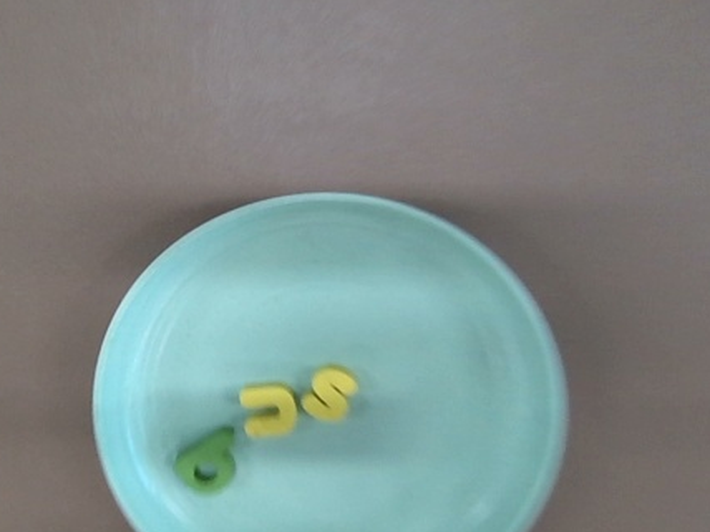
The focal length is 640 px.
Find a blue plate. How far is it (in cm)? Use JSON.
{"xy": [324, 531], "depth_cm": 30.9}
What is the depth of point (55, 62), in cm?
26.3
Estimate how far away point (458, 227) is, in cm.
27.1
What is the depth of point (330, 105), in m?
0.260
